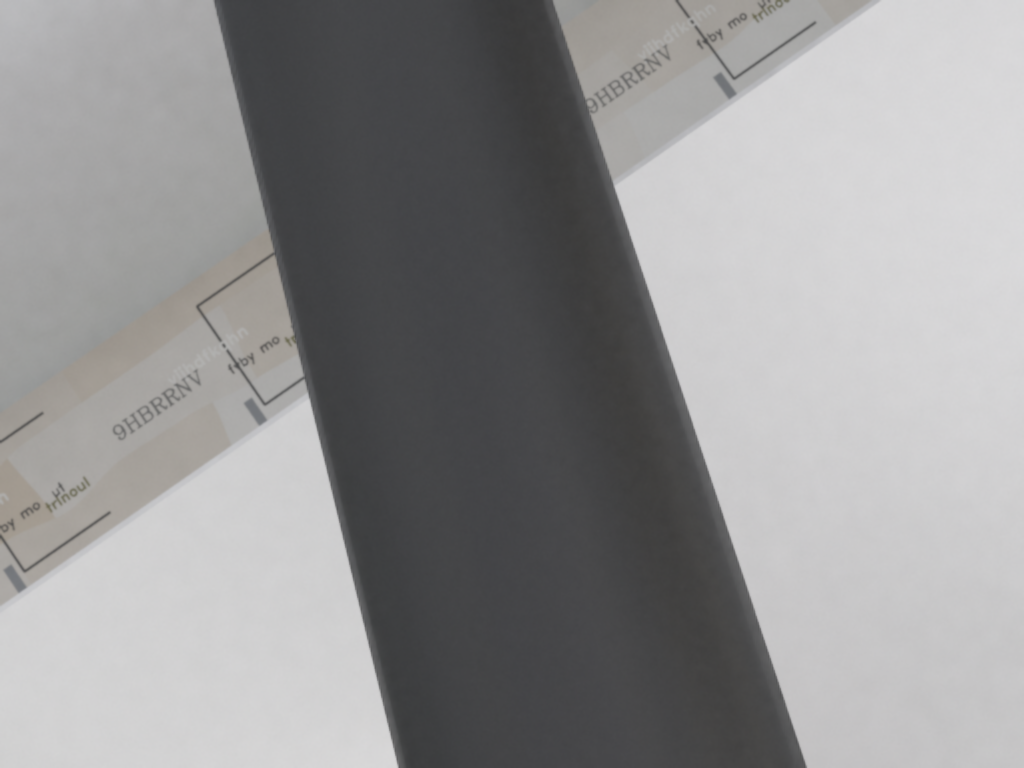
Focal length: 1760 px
Next, the distance between the surface at x=666, y=444 and the surface at x=470, y=365. Round it. Around 0.04 metres
Do you think the surface at x=381, y=287 or the surface at x=210, y=333 is closer to the camera? The surface at x=381, y=287
Is the surface at x=48, y=93 nearer to the point the photo was taken from than the surface at x=558, y=531? Reply YES or NO. NO
how far apart the surface at x=381, y=287 and the surface at x=48, y=93
Round it. Around 0.53 metres
How far do you reckon the surface at x=828, y=383 is from the surface at x=558, y=531? Round it. Around 0.24 metres
Give me the depth of the surface at x=828, y=383. Round it. Around 0.54 metres
Range to the surface at x=666, y=444? Round it. Around 0.33 metres
Depth reading at the surface at x=470, y=365? Round it. Around 0.32 metres
